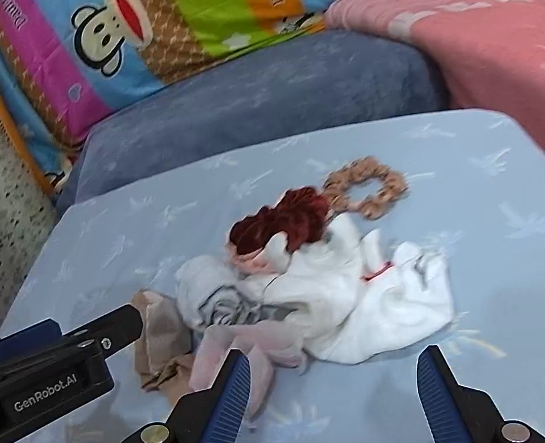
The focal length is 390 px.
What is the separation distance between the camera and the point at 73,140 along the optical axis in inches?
35.51

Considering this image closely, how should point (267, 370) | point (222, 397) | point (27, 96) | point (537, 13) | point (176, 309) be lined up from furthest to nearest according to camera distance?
point (27, 96), point (537, 13), point (176, 309), point (267, 370), point (222, 397)

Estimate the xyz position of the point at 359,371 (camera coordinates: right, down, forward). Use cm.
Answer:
(5.3, 9.3, 22.4)

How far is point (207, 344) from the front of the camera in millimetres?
235

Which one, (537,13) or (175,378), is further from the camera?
(537,13)

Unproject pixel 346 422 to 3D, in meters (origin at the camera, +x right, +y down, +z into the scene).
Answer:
(0.041, 0.116, 0.201)

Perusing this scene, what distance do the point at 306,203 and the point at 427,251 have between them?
0.102m

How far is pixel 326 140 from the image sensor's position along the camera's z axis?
453 millimetres

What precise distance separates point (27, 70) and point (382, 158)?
2.732 feet

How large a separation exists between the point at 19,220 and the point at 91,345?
2.795ft

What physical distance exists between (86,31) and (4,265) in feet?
1.827

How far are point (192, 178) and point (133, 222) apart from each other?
9.3 centimetres

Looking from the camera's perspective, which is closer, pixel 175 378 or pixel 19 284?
pixel 175 378

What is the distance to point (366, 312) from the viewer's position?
0.781 feet

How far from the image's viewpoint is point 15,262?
0.773m

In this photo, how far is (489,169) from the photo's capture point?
1.070 ft

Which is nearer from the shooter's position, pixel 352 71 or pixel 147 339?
pixel 147 339

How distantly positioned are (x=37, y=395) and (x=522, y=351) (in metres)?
0.252

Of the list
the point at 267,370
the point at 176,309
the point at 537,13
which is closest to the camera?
the point at 267,370

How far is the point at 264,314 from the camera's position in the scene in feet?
0.858

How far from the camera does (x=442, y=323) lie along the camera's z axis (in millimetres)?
210

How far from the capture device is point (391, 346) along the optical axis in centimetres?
21.6

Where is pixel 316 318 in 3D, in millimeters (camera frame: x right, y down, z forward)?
(27, 60, 235)
